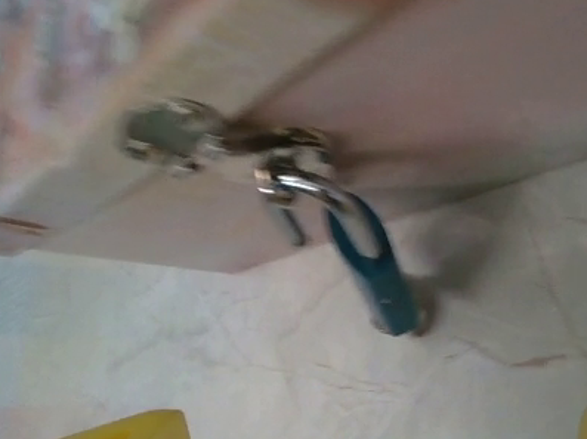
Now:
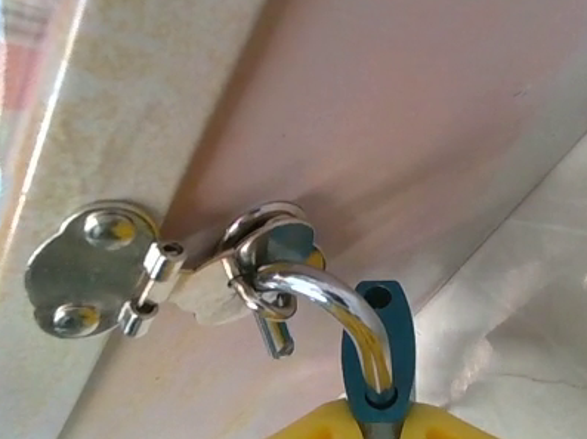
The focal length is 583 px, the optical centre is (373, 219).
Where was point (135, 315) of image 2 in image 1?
moved
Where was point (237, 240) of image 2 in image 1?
moved
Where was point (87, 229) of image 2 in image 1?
moved
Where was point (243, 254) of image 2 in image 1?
moved
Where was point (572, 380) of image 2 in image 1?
out of view
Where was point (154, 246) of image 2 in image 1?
moved
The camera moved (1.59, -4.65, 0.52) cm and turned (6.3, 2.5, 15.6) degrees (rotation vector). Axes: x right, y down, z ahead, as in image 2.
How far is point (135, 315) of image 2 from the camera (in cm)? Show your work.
In image 1: it moved, so can't triangulate
Estimated depth ≈ 6.8 cm
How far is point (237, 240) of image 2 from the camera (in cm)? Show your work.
In image 1: it moved, so can't triangulate
Estimated depth ≈ 7.4 cm
